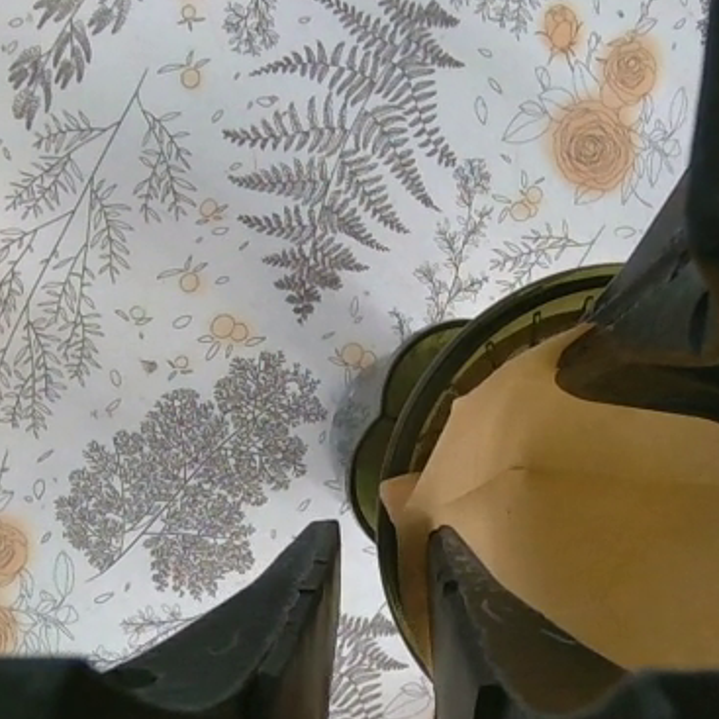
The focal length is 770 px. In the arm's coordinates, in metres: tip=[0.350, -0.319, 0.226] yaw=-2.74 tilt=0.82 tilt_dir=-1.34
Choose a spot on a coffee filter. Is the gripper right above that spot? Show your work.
Coffee filter: at (682, 531)
Going straight down, the gripper lands at: (380, 539)
Offset right in the image ≈ 0.072 m
Offset up in the image ≈ -0.002 m
Image right, in the arm's axes = (cos(yaw), sin(yaw)) = (cos(-2.74), sin(-2.74)) = (-0.920, -0.391)
Image up, in the arm's axes = (-sin(yaw), cos(yaw)) = (0.391, -0.920)
Move = offset right × image right + offset up × image up = 0.072 × (-0.920, -0.391) + (-0.002) × (0.391, -0.920) = (-0.067, -0.026) m
Goal = tip + move = (0.350, -0.319) + (-0.067, -0.026) = (0.283, -0.345) m
Length of the move = √((-0.067)² + (-0.026)²) = 0.072 m
Lined up (within 0.02 m)? 0.072 ≥ 0.02, so no
